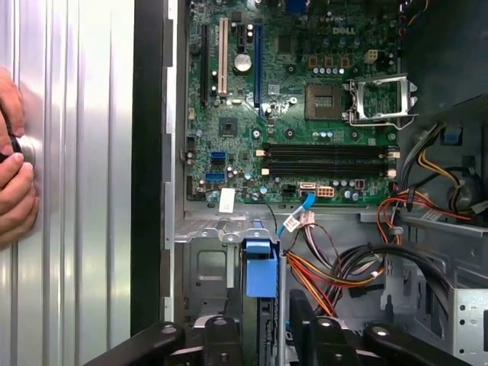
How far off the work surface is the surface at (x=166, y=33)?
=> about 16.9 centimeters
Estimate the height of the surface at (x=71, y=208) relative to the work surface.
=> about 0.0 centimeters
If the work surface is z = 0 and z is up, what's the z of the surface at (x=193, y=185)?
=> about 1.7 centimeters
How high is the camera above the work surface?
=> about 36.3 centimeters
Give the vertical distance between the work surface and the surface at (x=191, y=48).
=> about 2.3 centimeters
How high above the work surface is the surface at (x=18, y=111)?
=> about 2.0 centimeters
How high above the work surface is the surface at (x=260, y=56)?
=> about 1.7 centimeters
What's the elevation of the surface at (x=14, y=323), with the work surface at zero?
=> about 0.0 centimeters
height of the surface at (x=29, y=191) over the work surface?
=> about 1.9 centimeters
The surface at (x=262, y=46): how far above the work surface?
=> about 1.7 centimeters
